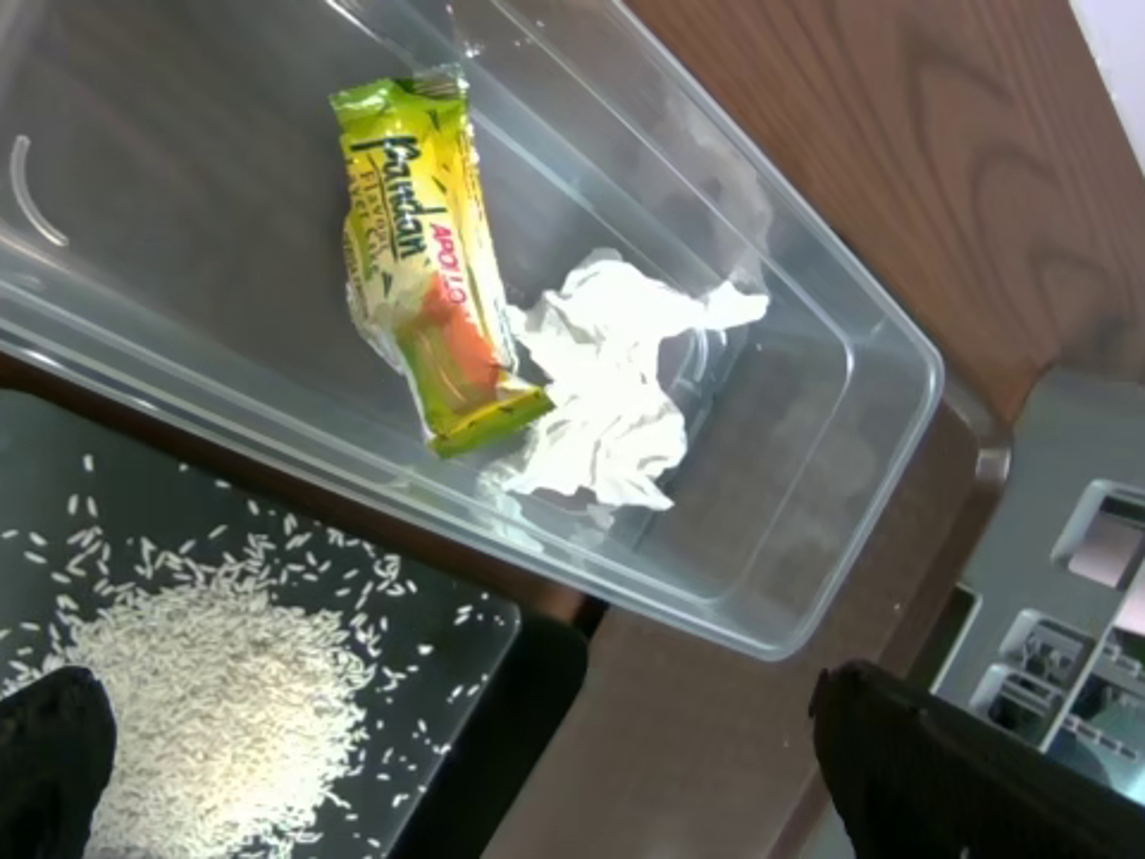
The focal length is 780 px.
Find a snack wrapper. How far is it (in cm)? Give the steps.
Position in the image: (428, 287)
Edges: (377, 81), (474, 446)
Size in pixels = √((474 − 377)² + (446 − 81)²) = 378 px
True size ≈ 12.7 cm
Distance = focal length × true size ÷ size in pixels = 780 × 12.7 ÷ 378 = 26.2 cm
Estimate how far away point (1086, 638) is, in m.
0.475
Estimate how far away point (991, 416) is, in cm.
50.8
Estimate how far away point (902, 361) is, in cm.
28.8
